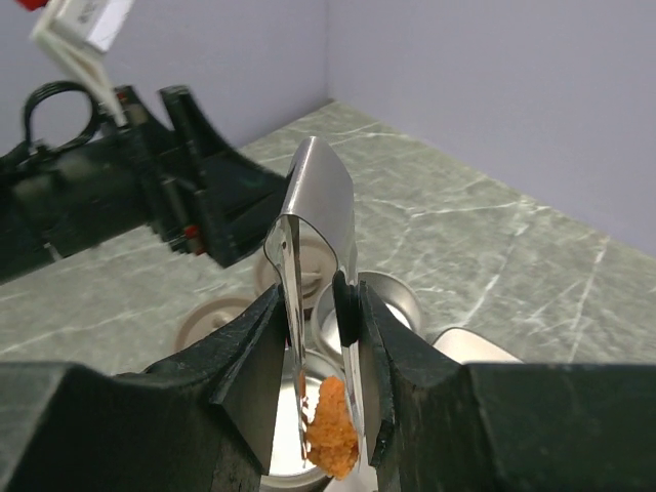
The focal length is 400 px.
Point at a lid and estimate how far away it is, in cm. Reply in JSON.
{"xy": [212, 315], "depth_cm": 44.4}
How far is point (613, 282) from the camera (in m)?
0.491
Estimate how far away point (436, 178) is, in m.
0.634
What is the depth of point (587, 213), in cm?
55.7
